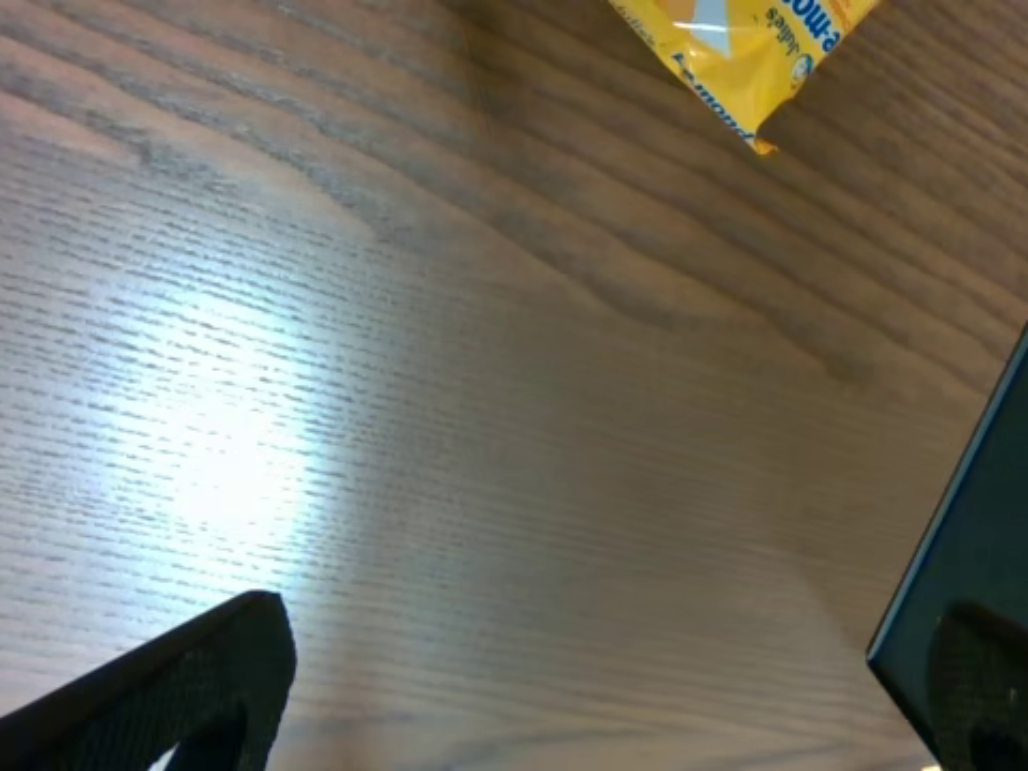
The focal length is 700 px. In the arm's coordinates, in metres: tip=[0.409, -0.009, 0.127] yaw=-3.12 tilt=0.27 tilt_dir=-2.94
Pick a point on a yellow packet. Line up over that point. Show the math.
Yellow packet: pixel (739, 46)
Where the gripper would land: (487, 324)
Gap right in the image ≈ 0.065 m
Gap up in the image ≈ 0.079 m
Image right, in the arm's axes = (cos(yaw), sin(yaw)) = (cos(-3.12), sin(-3.12)) = (-1.000, -0.022)
Image up, in the arm's axes = (-sin(yaw), cos(yaw)) = (0.022, -1.000)
Move = gap right · image right + gap up · image up = 0.065 · (-1.000, -0.022) + 0.079 · (0.022, -1.000) = (-0.063, -0.080) m
Target = tip + move = (0.409, -0.009) + (-0.063, -0.080) = (0.346, -0.089) m
Length of the move = √((-0.063)² + (-0.080)²) = 0.102 m
Lined up before moving (within 0.02 m)? 0.102 ≥ 0.02, so no
